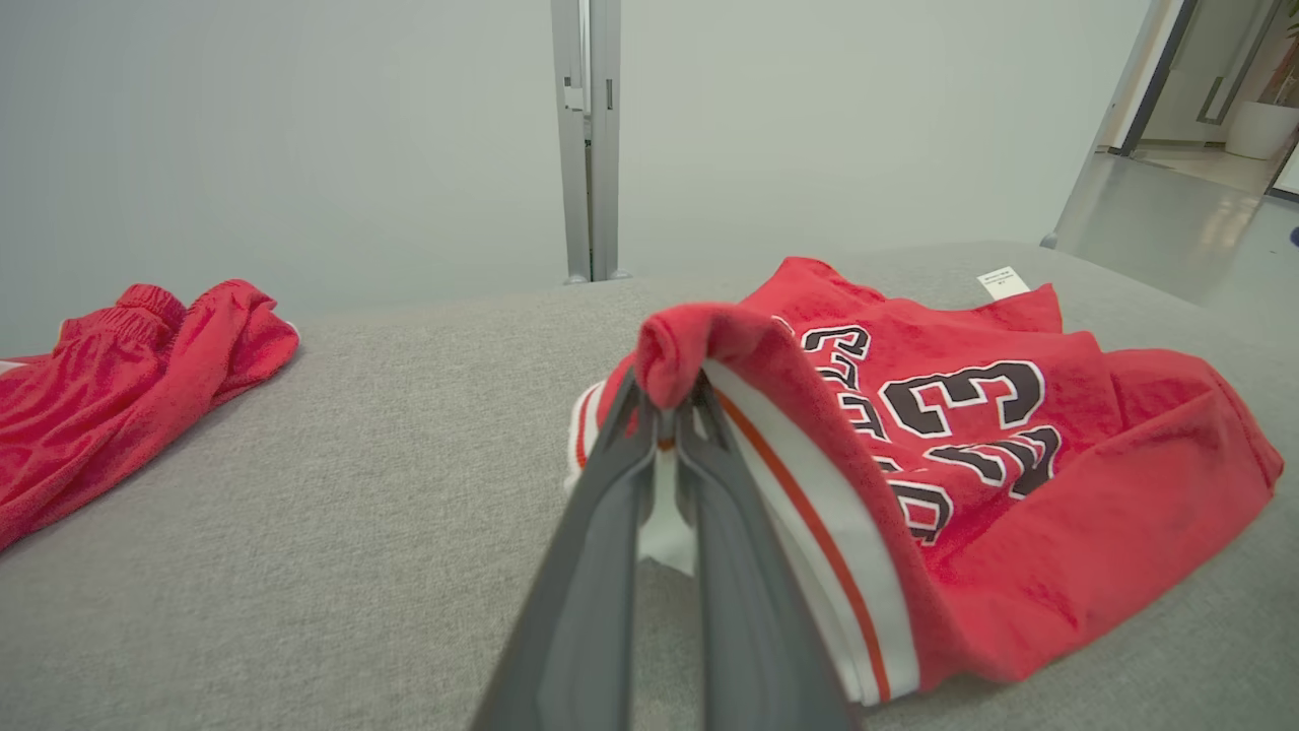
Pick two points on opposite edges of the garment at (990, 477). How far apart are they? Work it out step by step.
Real size ≈ 23.9 cm
Edges: (827, 266), (1108, 629)
Size in pixels = sqrt((1108 - 827)^2 + (629 - 266)^2) = 459 px
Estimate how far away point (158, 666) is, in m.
0.16
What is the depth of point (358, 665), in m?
0.16
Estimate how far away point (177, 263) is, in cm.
56.3
